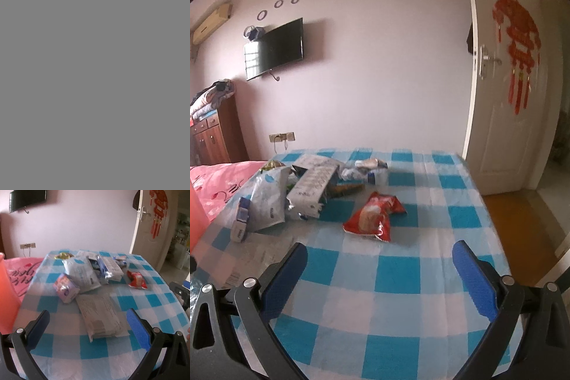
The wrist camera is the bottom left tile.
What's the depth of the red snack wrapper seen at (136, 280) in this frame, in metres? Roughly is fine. 0.31 metres
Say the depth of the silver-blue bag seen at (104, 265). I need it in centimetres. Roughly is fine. 30 centimetres
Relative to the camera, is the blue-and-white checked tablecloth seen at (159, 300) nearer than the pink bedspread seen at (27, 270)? yes
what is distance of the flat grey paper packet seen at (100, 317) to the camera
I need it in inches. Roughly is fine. 8 inches
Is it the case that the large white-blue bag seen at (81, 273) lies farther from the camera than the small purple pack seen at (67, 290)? yes
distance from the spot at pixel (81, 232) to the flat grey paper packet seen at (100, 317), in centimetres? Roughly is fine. 144 centimetres
